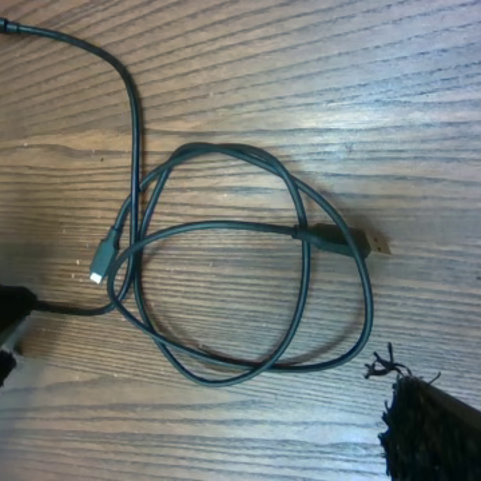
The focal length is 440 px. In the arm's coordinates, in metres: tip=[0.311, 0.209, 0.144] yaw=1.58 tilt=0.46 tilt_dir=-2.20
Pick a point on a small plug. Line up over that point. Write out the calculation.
Small plug: at (107, 249)
Where the gripper would land: (289, 262)
Offset right in the picture ≈ -0.112 m
Offset up in the picture ≈ -0.001 m
Picture right, in the arm's axes = (cos(yaw), sin(yaw)) = (cos(1.58), sin(1.58)) = (-0.009, 1.000)
Picture up, in the arm's axes = (-sin(yaw), cos(yaw)) = (-1.000, -0.009)
Move = offset right * picture right + offset up * picture up = -0.112 * (-0.009, 1.000) + (-0.001) * (-1.000, -0.009) = (0.002, -0.112) m
New position = tip + move = (0.311, 0.209) + (0.002, -0.112) = (0.313, 0.097) m
Distance to move = sqrt(0.002^2 + (-0.112)^2) = 0.112 m
Lined up already (within 0.02 m)? 0.112 >= 0.02, so no
